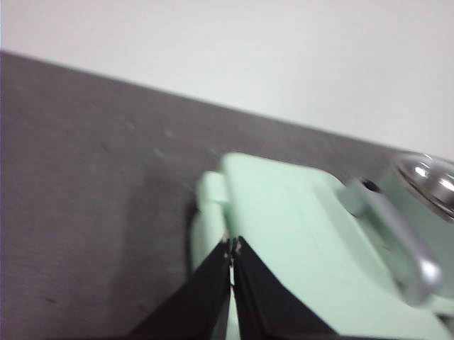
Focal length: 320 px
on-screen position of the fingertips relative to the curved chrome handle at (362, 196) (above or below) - Below.
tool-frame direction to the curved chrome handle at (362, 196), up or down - Down.
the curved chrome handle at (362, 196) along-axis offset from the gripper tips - 19.8 cm.
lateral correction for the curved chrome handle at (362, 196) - 13.3 cm right.
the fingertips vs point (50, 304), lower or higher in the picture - Higher.
